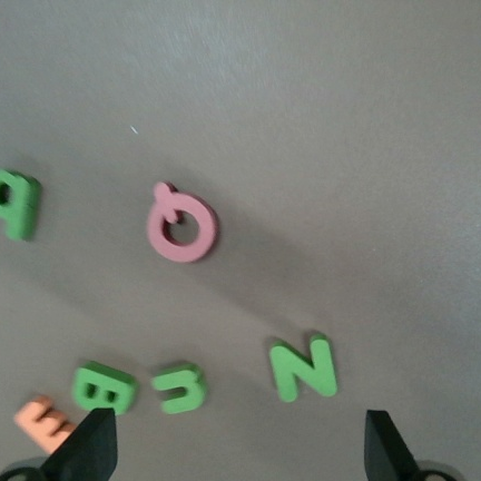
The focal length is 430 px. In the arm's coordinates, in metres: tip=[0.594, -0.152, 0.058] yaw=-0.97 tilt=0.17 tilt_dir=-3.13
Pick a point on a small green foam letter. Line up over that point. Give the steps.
Small green foam letter: pixel (290, 364)
Going straight down, the gripper lands at: (259, 362)
Gap right in the image ≈ 0.017 m
Gap up in the image ≈ 0.002 m
Image right, in the arm's axes = (cos(yaw), sin(yaw)) = (cos(-0.97), sin(-0.97)) = (0.565, -0.825)
Image up, in the arm's axes = (-sin(yaw), cos(yaw)) = (0.825, 0.565)
Move = gap right · image right + gap up · image up = 0.017 · (0.565, -0.825) + 0.002 · (0.825, 0.565) = (0.011, -0.013) m
Target = tip + move = (0.594, -0.152) + (0.011, -0.013) = (0.605, -0.165) m
Distance to move = √(0.011² + (-0.013)²) = 0.017 m
Lined up already (within 0.02 m)? 0.017 < 0.02, so yes
